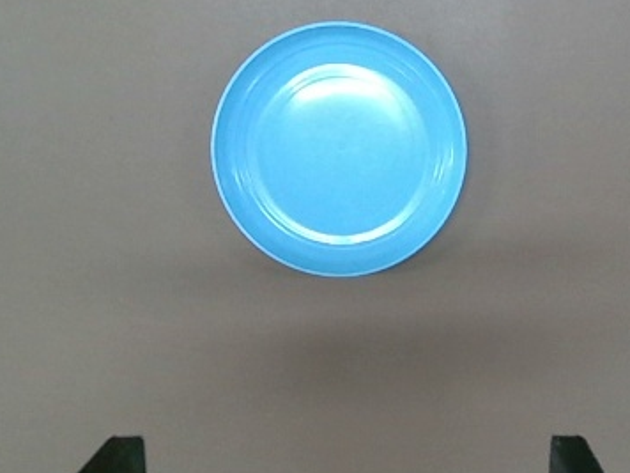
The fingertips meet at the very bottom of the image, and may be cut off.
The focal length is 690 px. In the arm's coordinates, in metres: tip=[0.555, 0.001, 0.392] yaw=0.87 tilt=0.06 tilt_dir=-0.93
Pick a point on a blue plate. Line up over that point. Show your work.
Blue plate: at (338, 135)
Going straight down, the gripper lands at: (387, 196)
Offset right in the image ≈ -0.038 m
Offset up in the image ≈ 0.049 m
Image right, in the arm's axes = (cos(yaw), sin(yaw)) = (cos(0.87), sin(0.87)) = (0.645, 0.764)
Image up, in the arm's axes = (-sin(yaw), cos(yaw)) = (-0.764, 0.645)
Move = offset right × image right + offset up × image up = -0.038 × (0.645, 0.764) + 0.049 × (-0.764, 0.645) = (-0.062, 0.003) m
Target = tip + move = (0.555, 0.001) + (-0.062, 0.003) = (0.493, 0.004) m
Length of the move = √((-0.062)² + 0.003²) = 0.062 m
Lined up before moving (within 0.02 m)? 0.062 ≥ 0.02, so no
